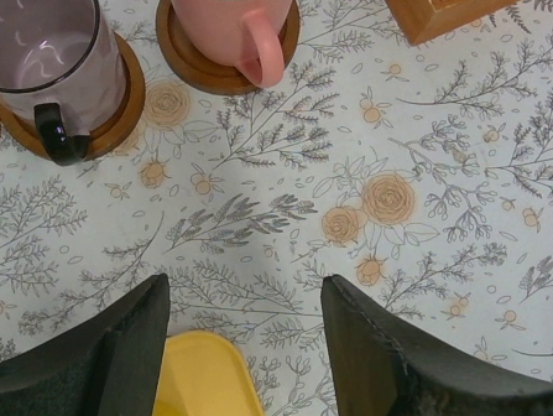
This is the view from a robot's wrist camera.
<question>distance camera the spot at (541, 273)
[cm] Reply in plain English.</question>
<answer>Somewhere near 36.2 cm.</answer>
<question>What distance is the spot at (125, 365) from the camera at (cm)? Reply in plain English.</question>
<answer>9.6 cm from the camera.</answer>
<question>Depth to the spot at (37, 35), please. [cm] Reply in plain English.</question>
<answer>About 34.0 cm from the camera.</answer>
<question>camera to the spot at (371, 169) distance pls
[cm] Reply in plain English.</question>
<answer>I'd say 36.7 cm.</answer>
